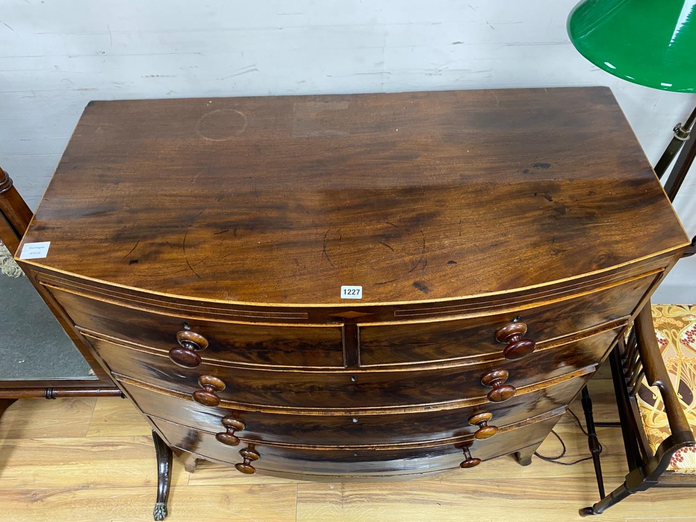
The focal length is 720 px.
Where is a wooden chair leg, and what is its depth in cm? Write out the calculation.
Pixel: (593, 441)
Opposite edges: (584, 386), (602, 498)
Apparent size = √((602 − 584)² + (498 − 386)²) = 113 px
Physical size ≈ 29.4 cm
Depth = focal length × physical size / apparent size = 720 × 29.4 / 113 = 187.3 cm
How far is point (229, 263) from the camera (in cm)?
118.0
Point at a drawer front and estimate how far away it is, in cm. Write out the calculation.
Pixel: (350, 383)
Opposite edges: (112, 371), (605, 350)
Apparent size = √((605 − 112)² + (371 − 350)²) = 493 px
Physical size ≈ 93.0 cm
Depth = focal length × physical size / apparent size = 720 × 93.0 / 493 = 135.8 cm
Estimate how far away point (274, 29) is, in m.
1.435
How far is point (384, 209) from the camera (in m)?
1.249
